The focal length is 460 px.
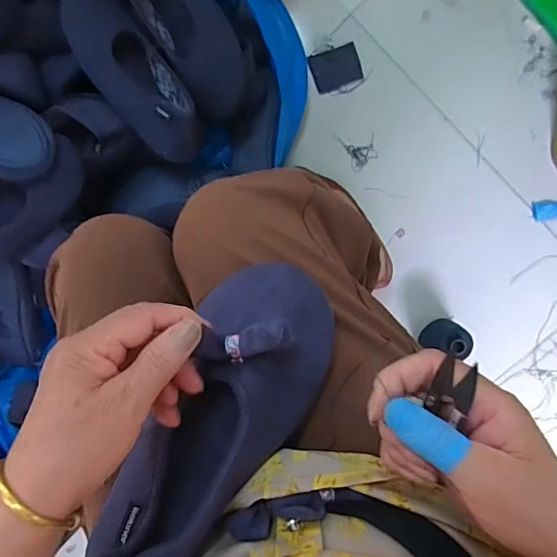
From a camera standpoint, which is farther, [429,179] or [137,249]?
[429,179]

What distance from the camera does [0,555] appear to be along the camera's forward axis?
0.20 m

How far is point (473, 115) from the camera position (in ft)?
2.65

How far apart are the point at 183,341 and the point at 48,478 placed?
98mm

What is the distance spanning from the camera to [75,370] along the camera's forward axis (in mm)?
229

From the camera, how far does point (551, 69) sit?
80.2 cm

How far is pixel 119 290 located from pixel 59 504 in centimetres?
17.3

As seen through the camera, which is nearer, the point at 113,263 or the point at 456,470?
the point at 456,470

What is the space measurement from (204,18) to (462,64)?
1.366 feet

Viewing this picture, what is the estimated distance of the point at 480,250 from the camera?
0.80 meters

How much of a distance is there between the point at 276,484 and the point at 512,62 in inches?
30.97

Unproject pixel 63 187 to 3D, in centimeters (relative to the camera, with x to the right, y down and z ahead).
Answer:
(-30.0, -12.2, 65.1)

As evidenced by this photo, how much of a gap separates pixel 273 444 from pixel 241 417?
0.04m

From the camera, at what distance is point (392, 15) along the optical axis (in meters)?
0.82

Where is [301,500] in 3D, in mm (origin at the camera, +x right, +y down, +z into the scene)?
(15, 147, 290)

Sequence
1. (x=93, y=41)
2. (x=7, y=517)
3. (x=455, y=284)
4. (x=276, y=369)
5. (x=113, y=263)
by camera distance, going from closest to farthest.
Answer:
1. (x=7, y=517)
2. (x=276, y=369)
3. (x=113, y=263)
4. (x=93, y=41)
5. (x=455, y=284)

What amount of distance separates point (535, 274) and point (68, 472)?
0.79 metres

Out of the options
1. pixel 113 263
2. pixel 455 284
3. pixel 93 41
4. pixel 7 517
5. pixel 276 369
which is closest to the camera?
pixel 7 517

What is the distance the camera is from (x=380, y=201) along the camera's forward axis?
80.9 centimetres

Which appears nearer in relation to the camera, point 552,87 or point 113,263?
point 113,263

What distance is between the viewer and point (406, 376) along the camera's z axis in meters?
0.24

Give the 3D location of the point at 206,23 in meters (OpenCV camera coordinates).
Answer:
(-0.100, -0.337, 0.672)

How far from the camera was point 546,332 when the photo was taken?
795 millimetres
